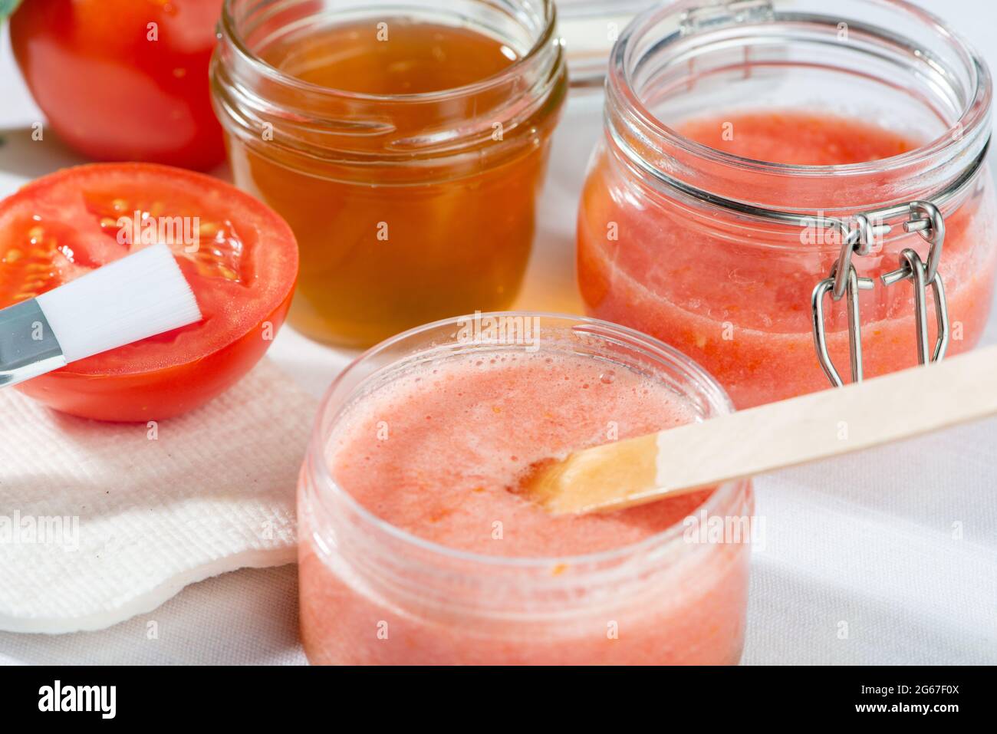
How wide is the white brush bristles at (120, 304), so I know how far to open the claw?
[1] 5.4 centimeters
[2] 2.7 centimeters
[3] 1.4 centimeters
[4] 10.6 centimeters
[3]
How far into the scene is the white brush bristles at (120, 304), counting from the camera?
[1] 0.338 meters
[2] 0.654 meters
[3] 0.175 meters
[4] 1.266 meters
[1]
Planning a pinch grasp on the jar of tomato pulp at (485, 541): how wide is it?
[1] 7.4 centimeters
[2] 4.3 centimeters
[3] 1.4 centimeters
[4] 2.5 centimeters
[1]
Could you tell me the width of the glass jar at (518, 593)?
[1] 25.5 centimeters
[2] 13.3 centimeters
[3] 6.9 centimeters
[3]
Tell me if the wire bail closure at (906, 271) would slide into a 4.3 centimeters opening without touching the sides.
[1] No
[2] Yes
[2]
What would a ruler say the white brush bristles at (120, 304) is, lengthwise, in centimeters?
2.5 centimeters
